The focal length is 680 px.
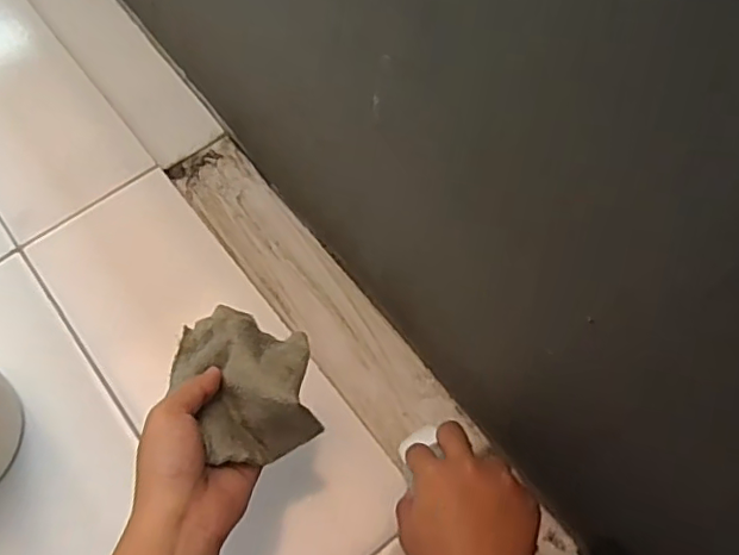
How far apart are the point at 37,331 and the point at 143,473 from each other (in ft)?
0.920

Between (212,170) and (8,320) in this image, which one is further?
(212,170)

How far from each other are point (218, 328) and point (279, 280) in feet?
0.589

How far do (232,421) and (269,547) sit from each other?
0.245 m

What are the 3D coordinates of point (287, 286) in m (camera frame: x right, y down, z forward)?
(-0.075, 0.008, 0.618)

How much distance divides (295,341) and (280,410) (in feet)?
0.206

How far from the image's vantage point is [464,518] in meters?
0.407

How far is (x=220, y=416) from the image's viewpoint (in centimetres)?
42.0

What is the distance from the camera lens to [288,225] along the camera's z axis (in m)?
0.645

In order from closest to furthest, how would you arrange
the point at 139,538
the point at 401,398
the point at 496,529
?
the point at 139,538, the point at 496,529, the point at 401,398

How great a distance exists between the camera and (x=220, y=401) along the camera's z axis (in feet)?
1.408

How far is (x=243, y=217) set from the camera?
0.647 metres

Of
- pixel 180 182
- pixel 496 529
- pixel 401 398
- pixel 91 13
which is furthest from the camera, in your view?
pixel 91 13

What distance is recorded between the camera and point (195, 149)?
0.677 m

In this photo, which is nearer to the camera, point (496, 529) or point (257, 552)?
point (496, 529)

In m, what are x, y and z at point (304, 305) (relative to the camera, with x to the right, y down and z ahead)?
(-0.059, 0.025, 0.611)

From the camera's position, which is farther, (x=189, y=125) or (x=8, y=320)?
(x=189, y=125)

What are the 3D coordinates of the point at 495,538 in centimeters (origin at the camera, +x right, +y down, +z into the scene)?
(7.2, 15.1, 39.8)

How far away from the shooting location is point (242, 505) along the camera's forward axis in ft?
1.273

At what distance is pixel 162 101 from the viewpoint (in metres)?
0.686

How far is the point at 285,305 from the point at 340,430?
0.150 m

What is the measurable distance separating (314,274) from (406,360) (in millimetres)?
116

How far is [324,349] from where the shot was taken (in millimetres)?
595
